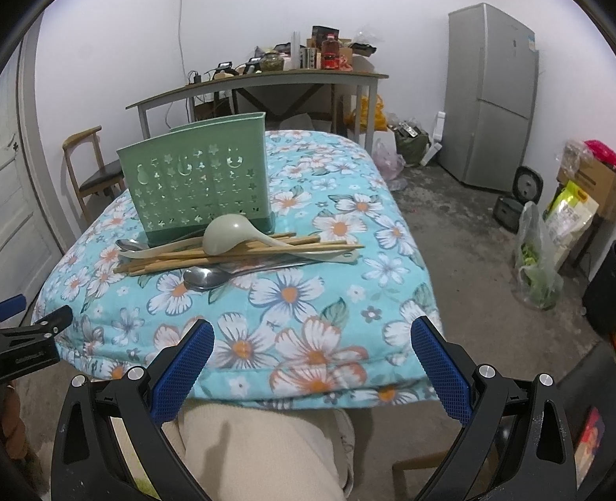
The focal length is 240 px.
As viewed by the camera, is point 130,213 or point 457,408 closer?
point 457,408

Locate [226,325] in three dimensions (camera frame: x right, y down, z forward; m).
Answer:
(-0.071, 0.065, 0.196)

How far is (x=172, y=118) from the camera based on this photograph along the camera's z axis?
5.702 feet

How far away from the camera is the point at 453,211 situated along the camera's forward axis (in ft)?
4.286

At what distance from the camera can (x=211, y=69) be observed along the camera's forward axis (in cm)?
168.5

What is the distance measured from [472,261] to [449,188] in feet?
2.772

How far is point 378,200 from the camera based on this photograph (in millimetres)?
340

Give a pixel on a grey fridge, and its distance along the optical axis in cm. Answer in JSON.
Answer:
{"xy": [493, 98], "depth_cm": 110.0}

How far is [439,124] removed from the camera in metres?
1.680

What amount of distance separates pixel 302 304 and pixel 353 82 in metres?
0.903

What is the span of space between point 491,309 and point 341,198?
84.2cm

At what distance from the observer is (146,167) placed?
223mm

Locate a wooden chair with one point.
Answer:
(95,172)

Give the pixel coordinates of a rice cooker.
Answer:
[524,189]

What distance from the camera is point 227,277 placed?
235mm

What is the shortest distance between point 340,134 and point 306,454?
69.83 inches

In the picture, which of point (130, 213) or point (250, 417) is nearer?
point (250, 417)

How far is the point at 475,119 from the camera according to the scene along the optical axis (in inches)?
49.82

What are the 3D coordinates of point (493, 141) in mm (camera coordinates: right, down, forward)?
(1415, -847, 1316)

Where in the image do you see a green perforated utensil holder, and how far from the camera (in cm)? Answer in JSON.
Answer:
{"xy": [198, 184], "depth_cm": 24.7}

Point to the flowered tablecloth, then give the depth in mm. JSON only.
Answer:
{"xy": [328, 306], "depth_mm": 211}

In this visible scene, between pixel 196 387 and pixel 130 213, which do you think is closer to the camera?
pixel 196 387

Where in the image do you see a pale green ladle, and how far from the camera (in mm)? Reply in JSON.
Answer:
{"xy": [225, 234], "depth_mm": 236}
